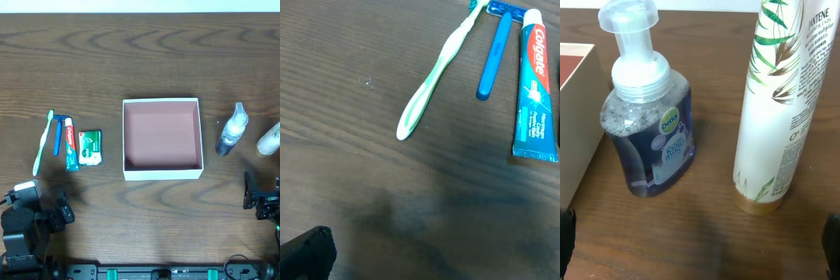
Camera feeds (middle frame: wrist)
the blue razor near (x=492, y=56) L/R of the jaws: right
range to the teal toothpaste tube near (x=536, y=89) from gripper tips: 14.7 cm
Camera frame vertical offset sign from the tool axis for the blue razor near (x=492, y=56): up
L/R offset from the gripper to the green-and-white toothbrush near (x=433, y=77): 1.4 cm to the left
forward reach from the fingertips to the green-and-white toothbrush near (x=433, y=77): 13.9 cm
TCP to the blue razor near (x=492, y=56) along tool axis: 16.5 cm
